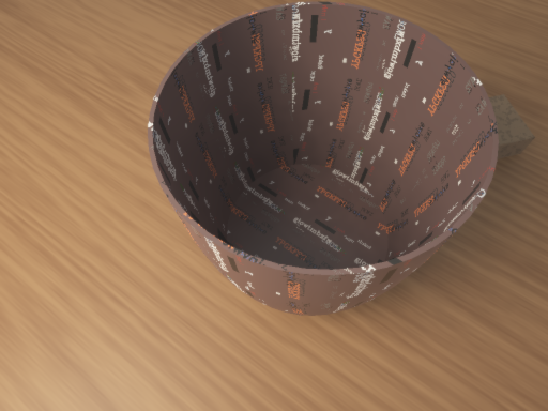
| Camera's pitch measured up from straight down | 28 degrees |
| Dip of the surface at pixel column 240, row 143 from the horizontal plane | 81 degrees |
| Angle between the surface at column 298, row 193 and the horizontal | 0 degrees |
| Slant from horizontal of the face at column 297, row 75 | 86 degrees |
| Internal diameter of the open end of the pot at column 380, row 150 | 17.3 cm |
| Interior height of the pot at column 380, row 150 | 15.1 cm |
